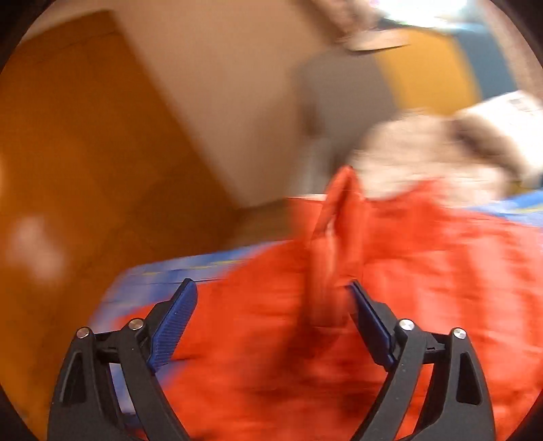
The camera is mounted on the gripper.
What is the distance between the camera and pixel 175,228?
Roughly 1160 mm.
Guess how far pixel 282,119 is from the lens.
Roughly 1241 mm.
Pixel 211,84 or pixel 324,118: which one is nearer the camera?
Pixel 324,118.
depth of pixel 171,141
Roughly 1177 mm.
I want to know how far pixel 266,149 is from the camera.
Roughly 1440 mm.
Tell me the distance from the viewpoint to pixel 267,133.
Roughly 1344 mm.
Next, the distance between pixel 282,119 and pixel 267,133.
Roughly 154 mm.
